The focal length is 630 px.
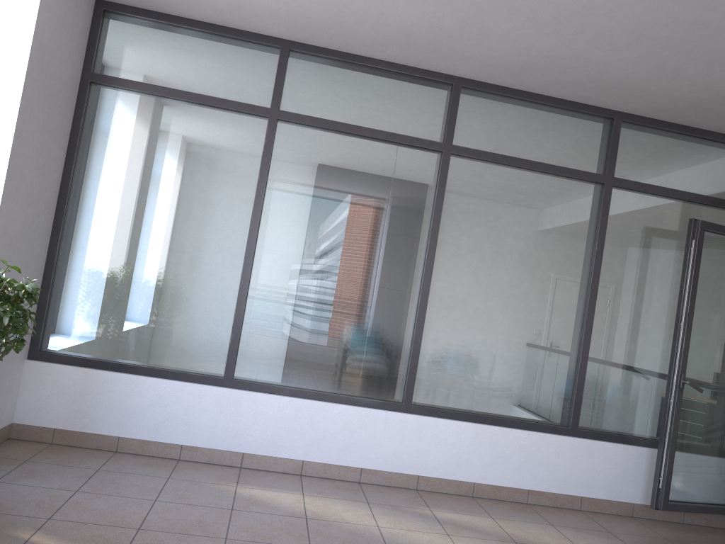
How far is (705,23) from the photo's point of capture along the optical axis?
3239mm

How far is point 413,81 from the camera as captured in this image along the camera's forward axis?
14.6 ft

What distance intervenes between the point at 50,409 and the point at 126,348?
58 cm

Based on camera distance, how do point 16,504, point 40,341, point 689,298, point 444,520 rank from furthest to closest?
point 689,298 > point 40,341 > point 444,520 > point 16,504

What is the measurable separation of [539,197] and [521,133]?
485 mm

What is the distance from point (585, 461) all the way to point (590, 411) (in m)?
0.36

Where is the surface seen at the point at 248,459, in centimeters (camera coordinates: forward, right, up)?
(415, -76, -124)

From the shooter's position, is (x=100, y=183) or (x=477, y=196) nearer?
(x=100, y=183)

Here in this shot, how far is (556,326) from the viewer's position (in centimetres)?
453

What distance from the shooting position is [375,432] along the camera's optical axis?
4268mm

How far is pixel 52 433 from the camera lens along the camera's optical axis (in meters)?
3.99

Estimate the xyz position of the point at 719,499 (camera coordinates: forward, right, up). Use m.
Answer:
(4.44, 2.53, -1.61)

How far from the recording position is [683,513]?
179 inches

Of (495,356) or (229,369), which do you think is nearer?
(229,369)

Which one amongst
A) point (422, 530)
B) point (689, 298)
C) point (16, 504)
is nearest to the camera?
point (16, 504)

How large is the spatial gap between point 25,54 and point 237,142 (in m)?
1.35

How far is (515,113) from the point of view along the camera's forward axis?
4542mm

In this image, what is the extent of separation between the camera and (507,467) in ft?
14.4

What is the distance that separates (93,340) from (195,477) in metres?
1.14

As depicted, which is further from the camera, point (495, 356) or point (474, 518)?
point (495, 356)

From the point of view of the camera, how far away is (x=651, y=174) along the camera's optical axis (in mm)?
4672

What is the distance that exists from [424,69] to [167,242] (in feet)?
7.04

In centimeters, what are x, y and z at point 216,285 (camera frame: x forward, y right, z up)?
(422, -98, -9)
